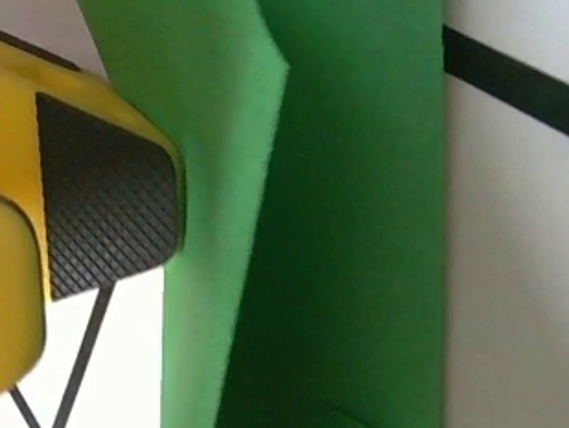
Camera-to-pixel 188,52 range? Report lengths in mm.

approx. 89 millimetres

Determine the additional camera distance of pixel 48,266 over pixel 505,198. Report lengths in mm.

approx. 25 millimetres

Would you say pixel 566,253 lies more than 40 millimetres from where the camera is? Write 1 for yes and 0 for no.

1

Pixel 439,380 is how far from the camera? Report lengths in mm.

approx. 79 millimetres

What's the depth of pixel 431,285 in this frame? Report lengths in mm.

approx. 80 millimetres

